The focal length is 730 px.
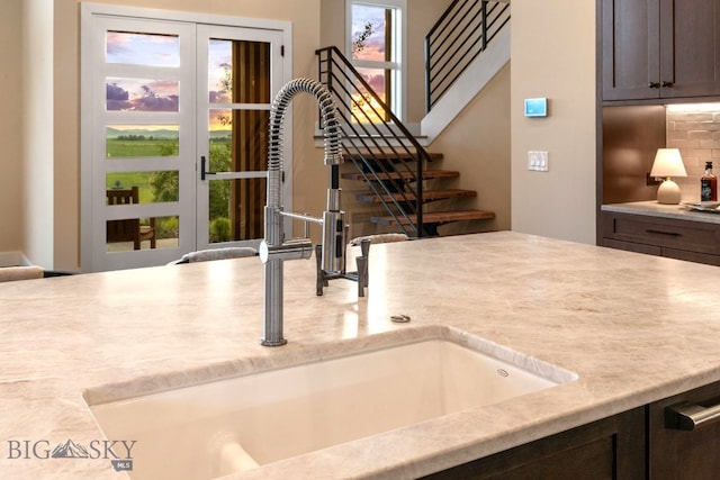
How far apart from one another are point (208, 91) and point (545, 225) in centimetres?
328

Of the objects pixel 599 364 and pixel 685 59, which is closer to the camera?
pixel 599 364

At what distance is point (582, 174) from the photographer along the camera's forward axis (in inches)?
175

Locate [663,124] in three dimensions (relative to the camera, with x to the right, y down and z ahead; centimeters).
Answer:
(182, -70, 437)

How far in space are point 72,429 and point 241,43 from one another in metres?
5.96

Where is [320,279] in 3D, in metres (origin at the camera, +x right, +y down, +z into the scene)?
(-0.10, 0.10, 1.76)

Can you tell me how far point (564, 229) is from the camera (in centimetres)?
463

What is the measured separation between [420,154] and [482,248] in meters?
3.55

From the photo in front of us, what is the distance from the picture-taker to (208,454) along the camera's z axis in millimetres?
1221

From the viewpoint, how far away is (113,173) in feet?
19.8

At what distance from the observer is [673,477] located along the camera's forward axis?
1174 mm

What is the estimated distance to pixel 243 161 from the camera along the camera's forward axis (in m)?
6.69

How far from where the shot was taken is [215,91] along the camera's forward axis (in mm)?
6469

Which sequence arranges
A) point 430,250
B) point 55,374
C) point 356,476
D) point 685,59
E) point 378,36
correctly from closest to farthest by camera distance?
point 356,476 → point 55,374 → point 430,250 → point 685,59 → point 378,36

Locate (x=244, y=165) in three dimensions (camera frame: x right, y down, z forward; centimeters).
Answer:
(-106, -68, 670)

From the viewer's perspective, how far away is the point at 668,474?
117 cm

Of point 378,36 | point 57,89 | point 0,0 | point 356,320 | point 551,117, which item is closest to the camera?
point 356,320

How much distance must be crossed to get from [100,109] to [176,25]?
38.5 inches

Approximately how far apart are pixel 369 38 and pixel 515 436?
8.11 m

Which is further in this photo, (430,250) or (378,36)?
(378,36)

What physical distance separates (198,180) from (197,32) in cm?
128

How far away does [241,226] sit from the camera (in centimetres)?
671

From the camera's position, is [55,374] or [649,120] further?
[649,120]
